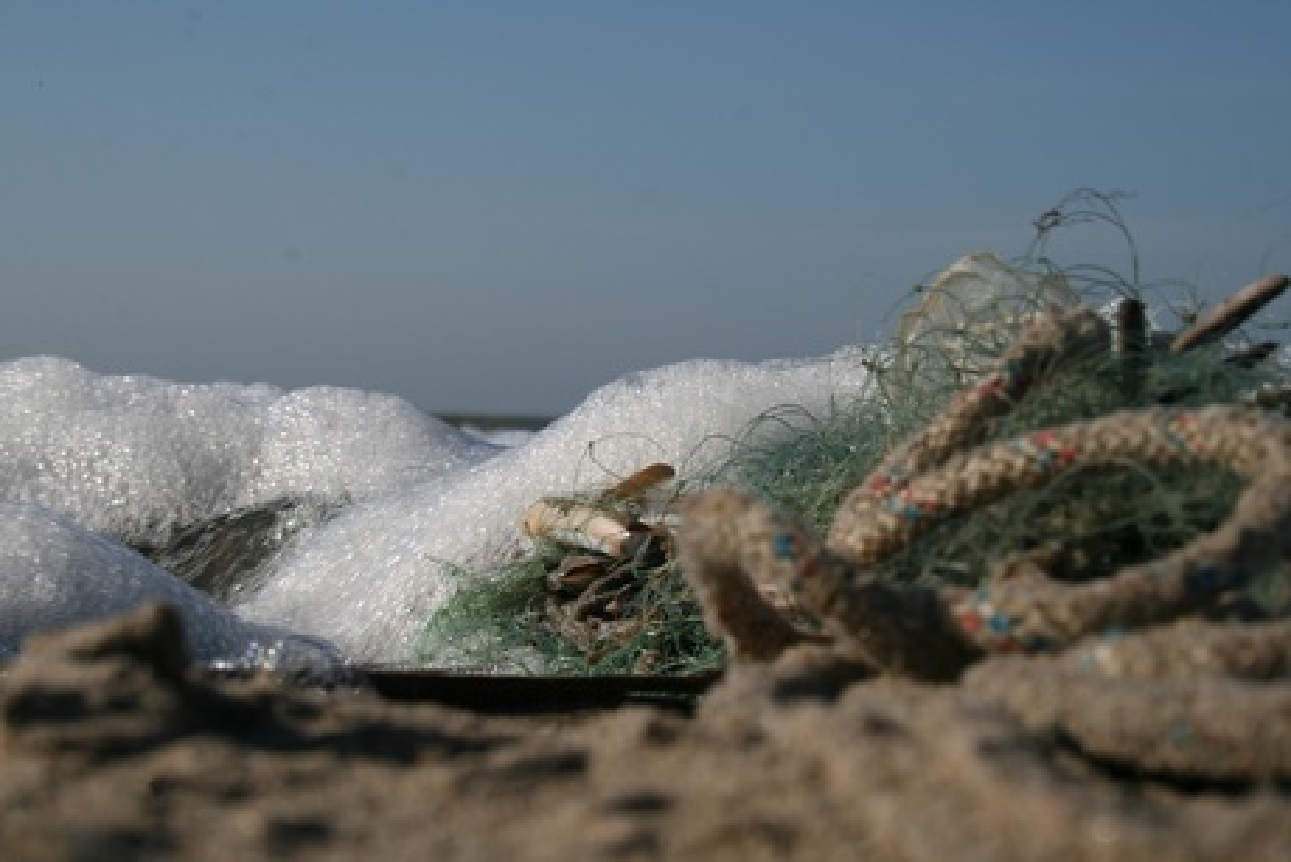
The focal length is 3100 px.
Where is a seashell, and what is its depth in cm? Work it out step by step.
Pixel: (579, 526)
Edges: (526, 515), (630, 537)
Apparent size = √((630 − 526)² + (537 − 515)²) = 106 px
Real size ≈ 6.0 cm
Distance from the camera = focal length × real size / apparent size = 3100 × 6.0 / 106 = 175.5 cm
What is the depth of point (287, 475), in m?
2.40
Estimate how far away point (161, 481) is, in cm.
237.5
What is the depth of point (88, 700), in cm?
104.2
